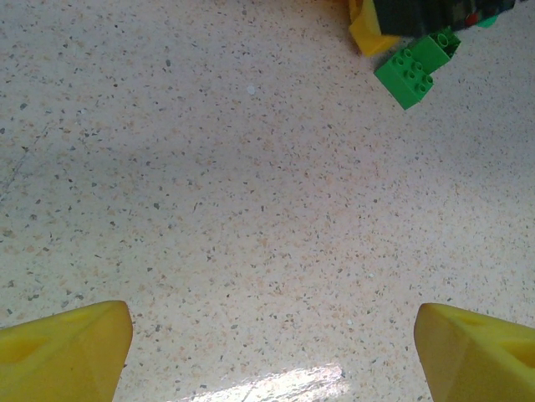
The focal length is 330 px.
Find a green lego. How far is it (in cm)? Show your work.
Pixel: (402, 74)
Endpoints: (390, 59), (422, 97)
Size in the image = √((422 - 390)² + (97 - 59)²) = 50 px
Actual size ≈ 4.6 cm
Distance from the camera = focal length · actual size / size in the image = 330 · 4.6 / 50 = 30.4 cm
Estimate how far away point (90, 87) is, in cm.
21.0
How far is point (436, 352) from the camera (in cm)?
8.2
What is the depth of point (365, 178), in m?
0.28
